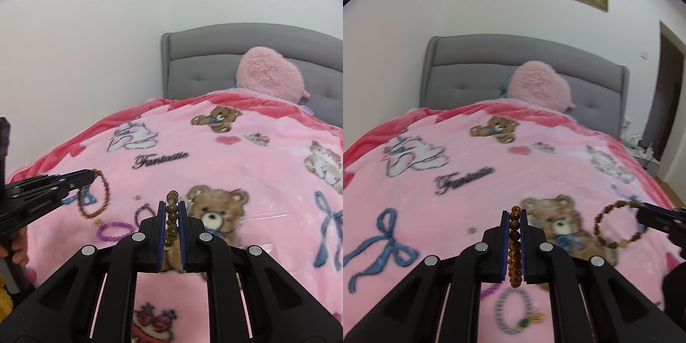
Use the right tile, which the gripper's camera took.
Q1. Camera distance of the grey headboard @ (471, 69), in cm?
A1. 93

Q2. i need the depth for the spot at pixel (456, 244)
Measure in cm.
A2. 25

Q3. Estimate the distance from the camera to the pink plush pillow @ (540, 84). Measure in cm.
A3. 83

